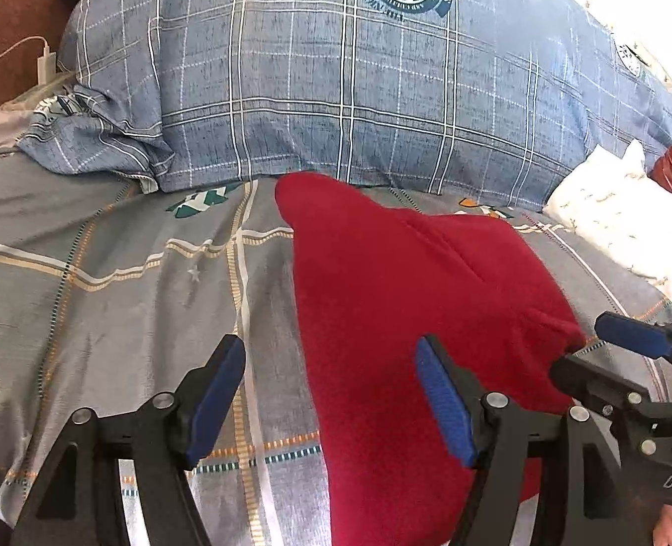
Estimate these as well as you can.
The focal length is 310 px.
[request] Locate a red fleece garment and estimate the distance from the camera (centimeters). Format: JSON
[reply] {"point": [410, 312], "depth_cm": 16.6}
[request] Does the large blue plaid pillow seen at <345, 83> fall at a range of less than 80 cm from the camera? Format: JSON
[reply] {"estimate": true}
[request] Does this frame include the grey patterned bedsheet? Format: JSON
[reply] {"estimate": true}
